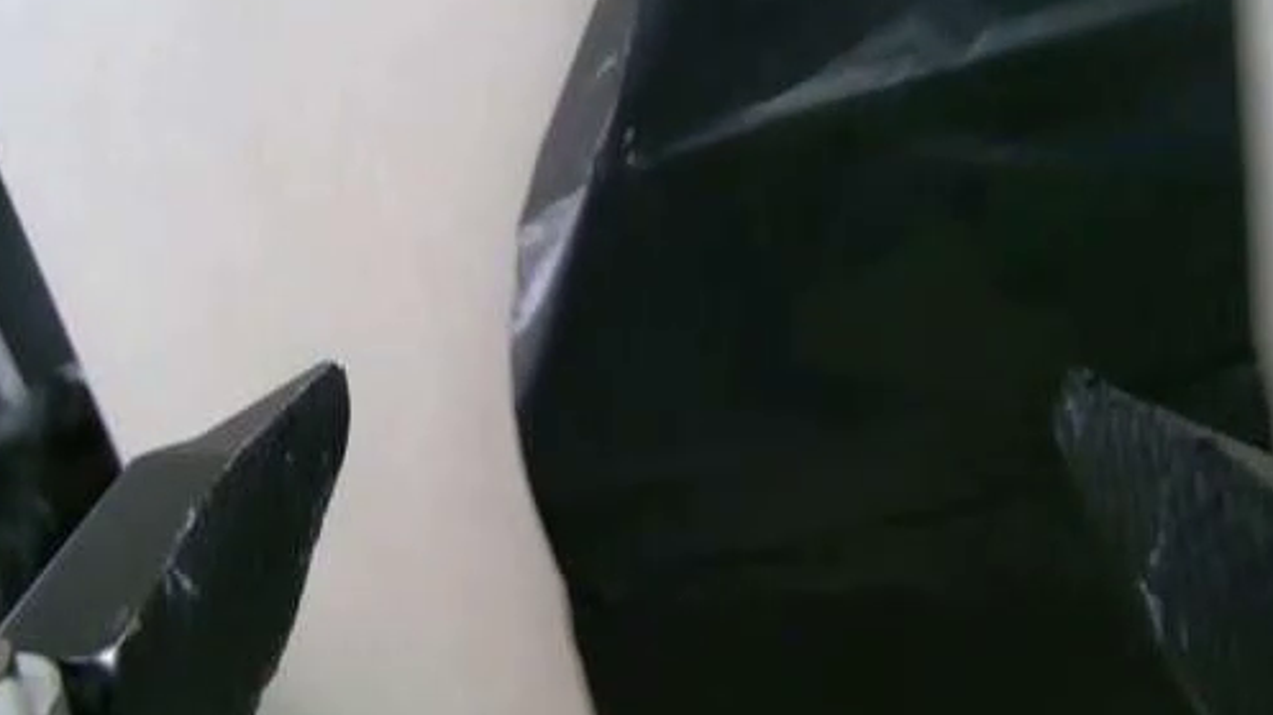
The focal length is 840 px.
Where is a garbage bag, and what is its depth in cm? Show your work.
Location: (892, 157)
Edges: (518, 268), (1246, 272)
Span in pixels = √((1246 - 518)² + (272 - 268)²) = 728 px
True span ≈ 28.7 cm
Depth = focal length · true span / span in pixels = 840 · 28.7 / 728 = 33.1 cm
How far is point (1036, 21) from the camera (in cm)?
28.2
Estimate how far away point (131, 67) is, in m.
0.547
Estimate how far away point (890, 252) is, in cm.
32.2
